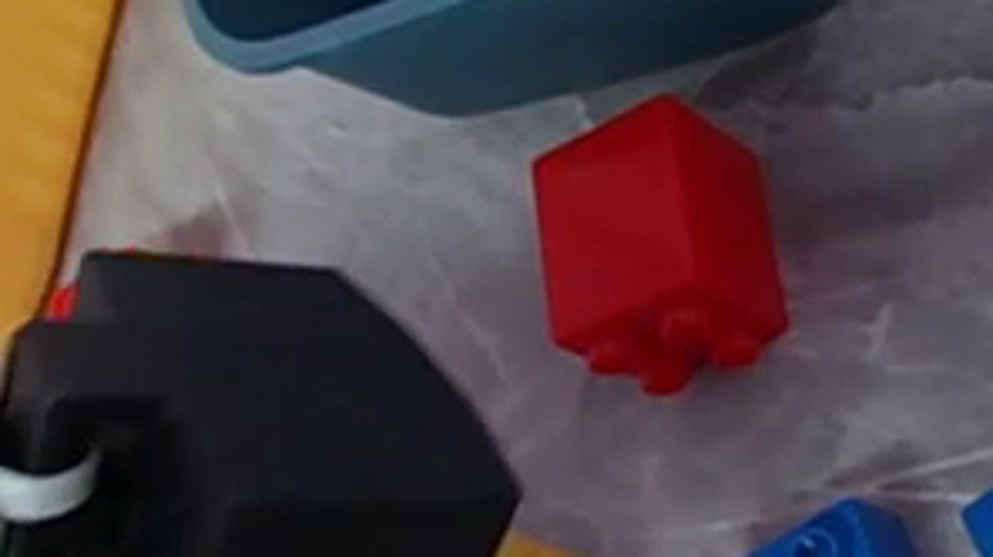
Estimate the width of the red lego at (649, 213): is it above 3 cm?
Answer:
Yes
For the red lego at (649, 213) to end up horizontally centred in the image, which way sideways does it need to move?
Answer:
left
